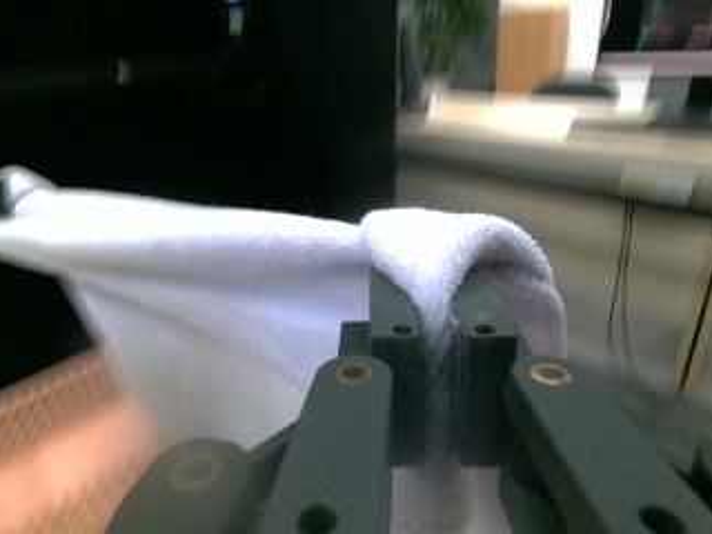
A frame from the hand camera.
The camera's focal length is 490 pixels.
Question: For this image, determine the depth of the surface at (530, 125).
Answer: About 55.1 in

Question: Which of these is closer to the viewer: the towel at pixel (243, 301) or the surface at (119, 328)?
Answer: The towel at pixel (243, 301)

Question: In this picture, how far from the camera is the surface at (637, 281)?
Answer: About 54.3 in

Question: Which one is more in the foreground, the surface at (595, 230) or the surface at (41, 490)?
Answer: The surface at (41, 490)

